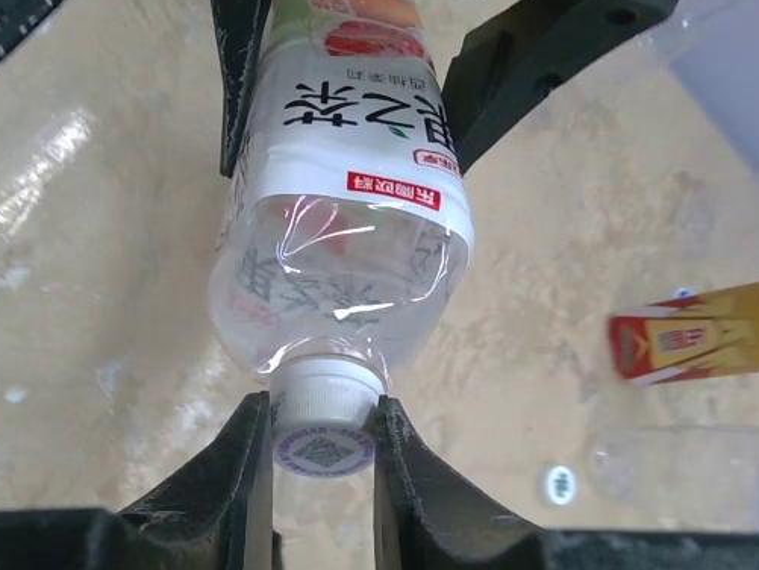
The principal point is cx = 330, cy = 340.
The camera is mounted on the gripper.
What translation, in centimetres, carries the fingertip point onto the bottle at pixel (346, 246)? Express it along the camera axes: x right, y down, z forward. (0.6, -4.2, 0.8)
